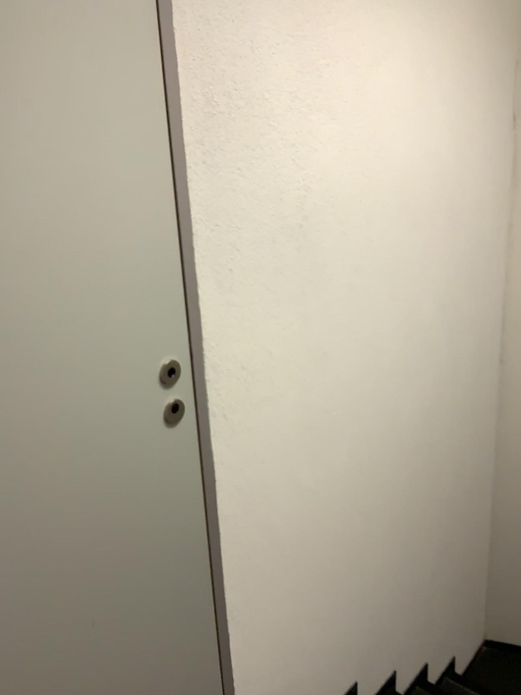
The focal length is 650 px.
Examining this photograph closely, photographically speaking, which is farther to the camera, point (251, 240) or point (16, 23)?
point (251, 240)

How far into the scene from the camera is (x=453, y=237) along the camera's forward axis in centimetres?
216

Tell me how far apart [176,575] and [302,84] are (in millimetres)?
1112

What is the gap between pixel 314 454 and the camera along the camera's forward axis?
173 centimetres

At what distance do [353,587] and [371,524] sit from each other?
0.20m

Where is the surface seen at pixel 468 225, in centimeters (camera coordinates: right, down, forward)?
(72, -42, 224)

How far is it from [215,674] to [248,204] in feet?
3.64

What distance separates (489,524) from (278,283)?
2.00 meters

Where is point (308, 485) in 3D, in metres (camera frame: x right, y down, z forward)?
(0.13, 0.37, 1.73)

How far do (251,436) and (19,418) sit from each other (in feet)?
2.00

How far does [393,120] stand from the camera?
5.74 feet

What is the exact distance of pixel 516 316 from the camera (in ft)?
8.48

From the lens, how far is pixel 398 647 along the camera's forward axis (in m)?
2.37

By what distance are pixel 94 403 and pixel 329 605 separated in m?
1.13

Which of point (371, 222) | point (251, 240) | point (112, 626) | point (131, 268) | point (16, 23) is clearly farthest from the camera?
point (371, 222)

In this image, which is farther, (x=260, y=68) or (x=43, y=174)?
(x=260, y=68)

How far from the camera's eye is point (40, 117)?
99cm

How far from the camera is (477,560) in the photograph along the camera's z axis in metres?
2.90

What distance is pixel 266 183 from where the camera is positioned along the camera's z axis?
4.61ft

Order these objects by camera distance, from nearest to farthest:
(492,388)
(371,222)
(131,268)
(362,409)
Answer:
(131,268) → (371,222) → (362,409) → (492,388)

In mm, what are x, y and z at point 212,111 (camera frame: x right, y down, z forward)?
(-94, -459, 1252)

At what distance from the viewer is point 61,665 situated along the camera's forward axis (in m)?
1.19

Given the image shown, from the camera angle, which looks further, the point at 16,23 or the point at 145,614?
the point at 145,614
